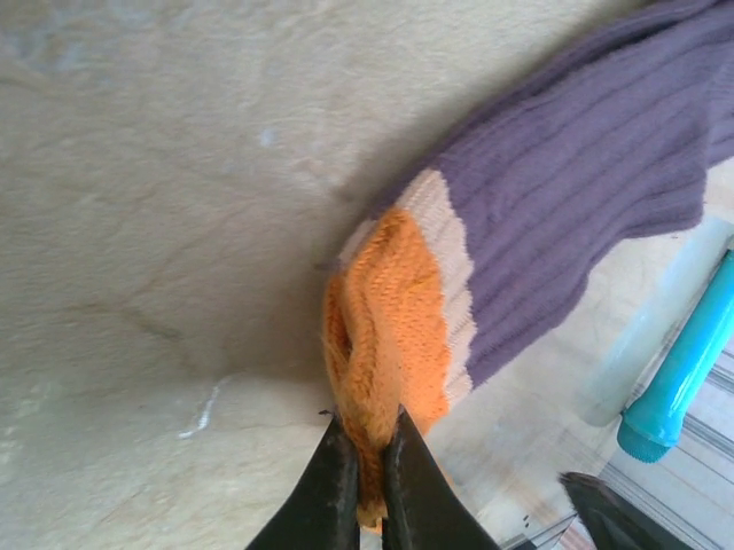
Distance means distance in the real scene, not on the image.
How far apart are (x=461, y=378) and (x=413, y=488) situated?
0.251ft

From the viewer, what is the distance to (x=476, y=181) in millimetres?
96

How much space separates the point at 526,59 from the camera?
0.338 ft

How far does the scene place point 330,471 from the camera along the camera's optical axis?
6.5 centimetres

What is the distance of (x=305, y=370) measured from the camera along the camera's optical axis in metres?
0.106

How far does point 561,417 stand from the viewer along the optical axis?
0.292m

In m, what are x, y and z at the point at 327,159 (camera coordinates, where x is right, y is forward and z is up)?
(-0.006, 0.082, 0.021)

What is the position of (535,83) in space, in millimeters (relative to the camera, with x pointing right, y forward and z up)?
(39, 101, 43)

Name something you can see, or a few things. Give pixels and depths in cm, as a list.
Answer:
- beige marbled tabletop [149, 172]: 6.4 cm

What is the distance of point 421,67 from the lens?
0.085 metres

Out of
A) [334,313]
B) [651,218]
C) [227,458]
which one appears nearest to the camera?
[334,313]

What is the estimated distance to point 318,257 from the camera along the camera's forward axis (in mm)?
92

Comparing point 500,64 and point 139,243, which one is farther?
point 500,64

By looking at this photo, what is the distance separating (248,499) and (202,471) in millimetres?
23

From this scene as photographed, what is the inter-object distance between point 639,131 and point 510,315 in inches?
2.56

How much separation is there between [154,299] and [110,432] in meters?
0.028

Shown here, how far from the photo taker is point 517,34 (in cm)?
9.8

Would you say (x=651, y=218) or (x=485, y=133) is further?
(x=651, y=218)
